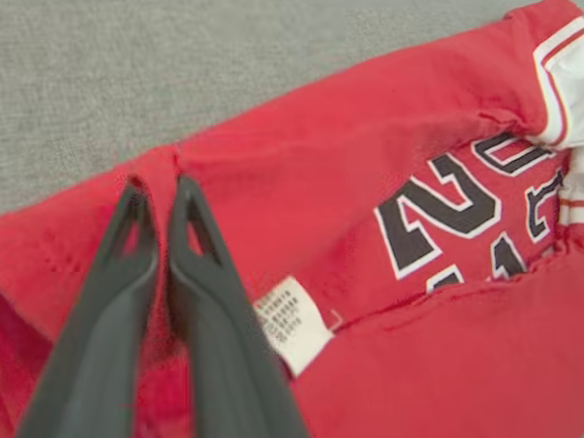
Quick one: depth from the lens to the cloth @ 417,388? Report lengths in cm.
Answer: 18.6 centimetres
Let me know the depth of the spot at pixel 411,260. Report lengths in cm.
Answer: 21.7 centimetres
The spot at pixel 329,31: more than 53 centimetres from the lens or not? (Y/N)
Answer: N
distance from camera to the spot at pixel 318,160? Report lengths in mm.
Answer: 177 millimetres
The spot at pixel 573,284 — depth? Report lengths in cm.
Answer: 27.0 centimetres
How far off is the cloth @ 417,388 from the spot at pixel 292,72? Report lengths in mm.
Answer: 129 millimetres
